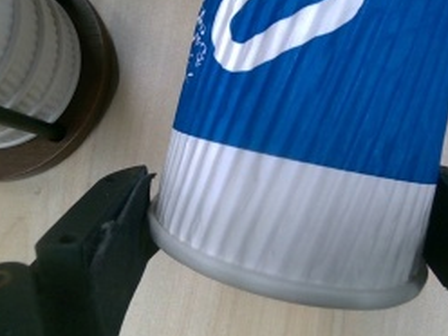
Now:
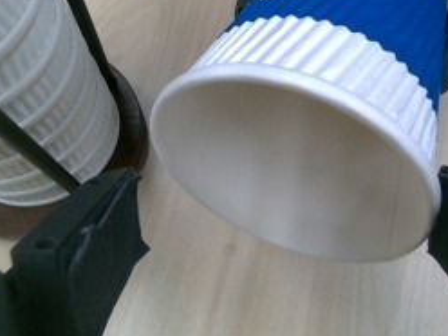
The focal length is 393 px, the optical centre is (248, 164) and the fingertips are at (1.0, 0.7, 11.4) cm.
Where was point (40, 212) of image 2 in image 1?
[14, 153]
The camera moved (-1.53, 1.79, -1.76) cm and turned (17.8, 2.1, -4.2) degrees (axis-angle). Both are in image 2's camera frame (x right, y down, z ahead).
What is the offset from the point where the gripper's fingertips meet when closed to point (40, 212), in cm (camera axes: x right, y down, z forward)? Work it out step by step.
Same point in image 1: (14, 153)
Lens distortion: small
Without the rotation = (14, 153) rotated by (-17.8, -2.1, 4.2) degrees = (-18, 260)
Parallax in x = -18 - 40 = -58 px
Pixels from centre = -18 - 248 = -266 px
Depth = (focal length * move right - pixels from centre * move ahead) / parallax = (393 * (-1.53) - (-266) * (-1.76)) / (-58) = (-601.29 - 468.16) / (-58) = -1069.45 / (-58) = 18.4 cm
Right of the camera = (x - centre x) * depth / focal length = (40 - 248) * 18.4 / 393 = -9.7 cm
Down from the camera = (y - centre y) * depth / focal length = (212 - 164) * 18.4 / 393 = 2.2 cm
Offset = (right, down, depth) - fingertips = (-9.7, 2.2, 18.4) - (1.0, 0.7, 11.4) = (-10.7, 1.5, 7.0) cm
Between the fingers? no
